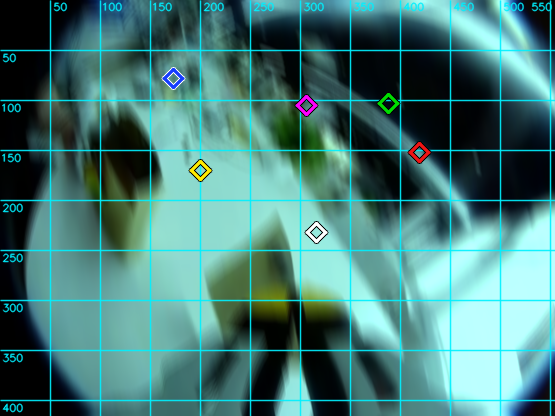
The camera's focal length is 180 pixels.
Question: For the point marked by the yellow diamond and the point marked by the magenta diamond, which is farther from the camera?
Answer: point marked by the magenta diamond

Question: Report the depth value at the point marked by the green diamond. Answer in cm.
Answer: 280

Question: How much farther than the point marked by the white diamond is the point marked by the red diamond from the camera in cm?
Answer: 224

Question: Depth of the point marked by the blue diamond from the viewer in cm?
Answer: 54

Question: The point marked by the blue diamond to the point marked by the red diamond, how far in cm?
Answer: 415

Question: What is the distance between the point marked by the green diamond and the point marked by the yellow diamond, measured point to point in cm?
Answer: 374

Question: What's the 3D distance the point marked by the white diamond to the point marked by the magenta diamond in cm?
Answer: 523

